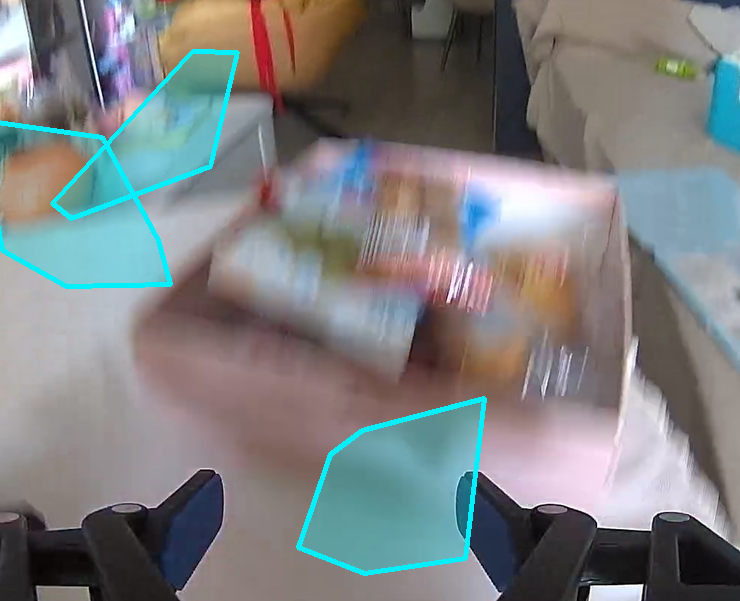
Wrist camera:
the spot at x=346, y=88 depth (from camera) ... 265.7 centimeters
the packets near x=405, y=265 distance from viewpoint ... 22.8 centimeters
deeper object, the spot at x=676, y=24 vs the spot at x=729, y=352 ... the spot at x=676, y=24
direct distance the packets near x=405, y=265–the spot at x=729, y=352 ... 35.2 centimeters
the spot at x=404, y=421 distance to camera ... 18.5 centimeters
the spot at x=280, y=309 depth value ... 22.3 centimeters
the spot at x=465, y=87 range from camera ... 262.1 centimeters
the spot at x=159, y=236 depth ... 41.6 centimeters
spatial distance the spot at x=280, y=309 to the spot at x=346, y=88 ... 265.8 centimeters
